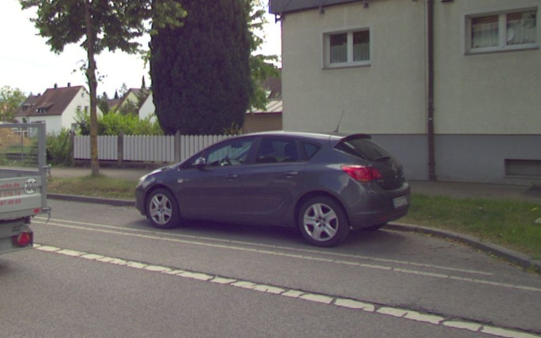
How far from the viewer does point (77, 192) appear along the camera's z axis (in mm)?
5290

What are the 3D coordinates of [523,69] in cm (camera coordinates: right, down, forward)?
(485, -193, 1250)

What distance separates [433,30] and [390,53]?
3.42 ft

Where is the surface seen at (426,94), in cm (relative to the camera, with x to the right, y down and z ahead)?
(330, -159, 1344)

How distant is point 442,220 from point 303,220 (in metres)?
2.43

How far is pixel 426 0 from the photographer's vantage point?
13.3 metres

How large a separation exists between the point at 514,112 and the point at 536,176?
4.18 feet

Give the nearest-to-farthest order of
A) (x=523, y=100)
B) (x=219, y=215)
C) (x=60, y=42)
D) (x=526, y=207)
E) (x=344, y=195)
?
(x=344, y=195) → (x=219, y=215) → (x=526, y=207) → (x=523, y=100) → (x=60, y=42)

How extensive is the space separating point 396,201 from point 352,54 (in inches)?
288

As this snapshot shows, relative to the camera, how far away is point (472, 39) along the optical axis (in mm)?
13144

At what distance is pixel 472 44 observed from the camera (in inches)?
519

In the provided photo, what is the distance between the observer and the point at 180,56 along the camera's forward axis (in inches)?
661

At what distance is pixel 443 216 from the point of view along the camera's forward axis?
9314 mm

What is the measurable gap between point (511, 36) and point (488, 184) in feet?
9.73

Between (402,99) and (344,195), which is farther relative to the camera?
(402,99)

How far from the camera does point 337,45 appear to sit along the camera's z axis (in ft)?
50.7

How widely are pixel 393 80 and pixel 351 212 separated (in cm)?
695

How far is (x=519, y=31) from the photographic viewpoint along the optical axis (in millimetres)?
12806

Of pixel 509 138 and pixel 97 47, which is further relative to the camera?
pixel 97 47

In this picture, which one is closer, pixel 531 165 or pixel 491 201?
pixel 491 201

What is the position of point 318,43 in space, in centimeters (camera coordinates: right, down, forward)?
(111, -299, 1453)

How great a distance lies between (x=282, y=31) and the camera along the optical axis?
14945 millimetres

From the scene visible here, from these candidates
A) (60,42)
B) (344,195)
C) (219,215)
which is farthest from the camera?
(60,42)
